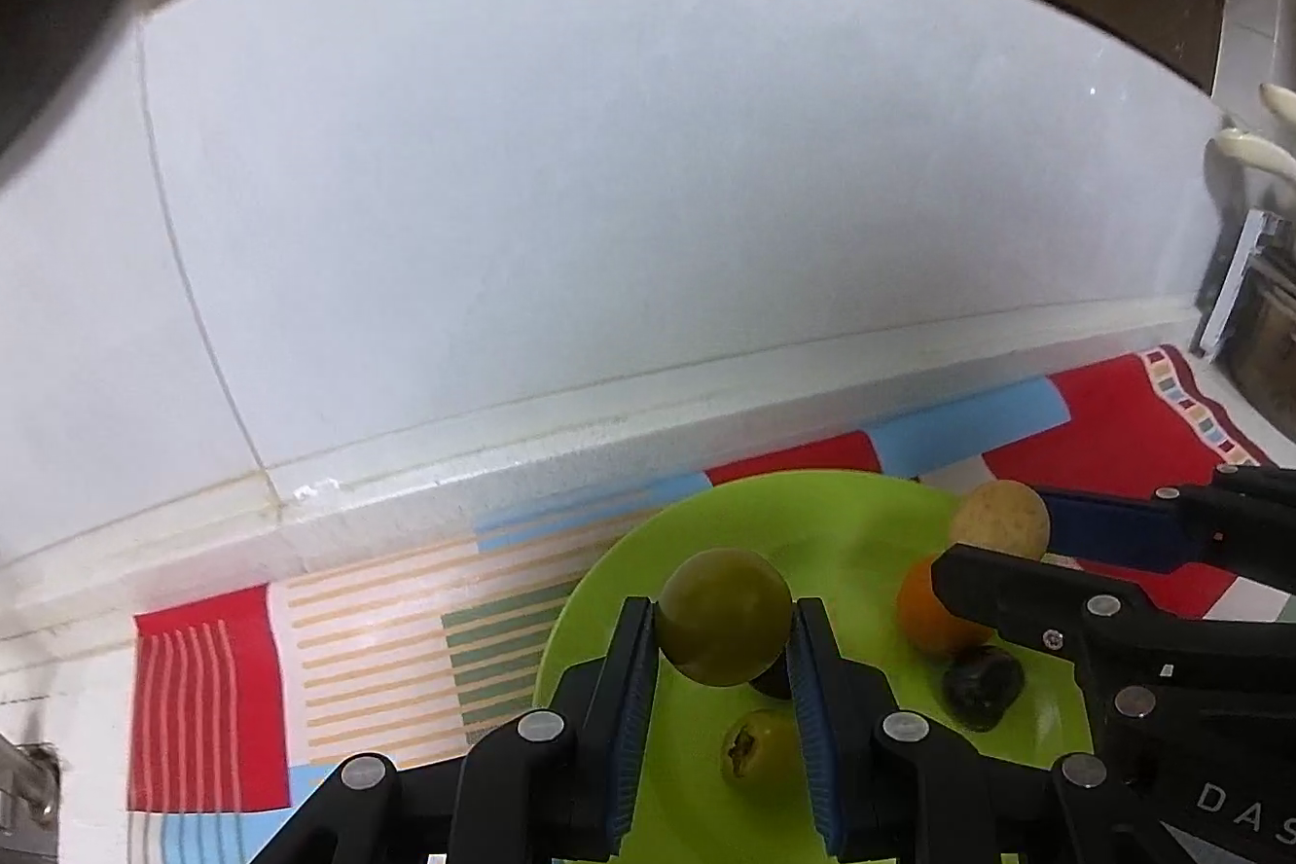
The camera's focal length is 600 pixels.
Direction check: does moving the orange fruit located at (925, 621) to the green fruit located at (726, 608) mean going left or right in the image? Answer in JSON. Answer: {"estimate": "left"}
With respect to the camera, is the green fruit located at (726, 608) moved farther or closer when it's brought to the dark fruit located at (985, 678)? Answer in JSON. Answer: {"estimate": "farther"}
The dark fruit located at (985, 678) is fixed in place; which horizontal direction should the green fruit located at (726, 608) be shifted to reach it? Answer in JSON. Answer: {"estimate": "right"}
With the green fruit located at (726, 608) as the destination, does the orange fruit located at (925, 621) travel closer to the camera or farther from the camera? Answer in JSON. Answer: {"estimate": "closer"}
